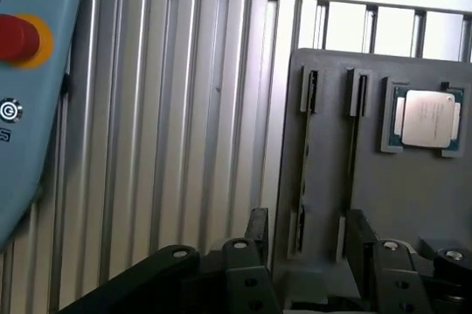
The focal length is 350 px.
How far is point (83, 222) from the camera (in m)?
0.282
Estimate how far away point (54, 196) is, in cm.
28.0
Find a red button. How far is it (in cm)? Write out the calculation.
Pixel: (18, 33)
Edges: (20, 18), (20, 60)
Size in the image = 60 - 18 = 42 px
Actual size: about 2.6 cm
Distance = focal length * actual size / size in the image = 350 * 2.6 / 42 = 21.7 cm
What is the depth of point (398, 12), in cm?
27.6
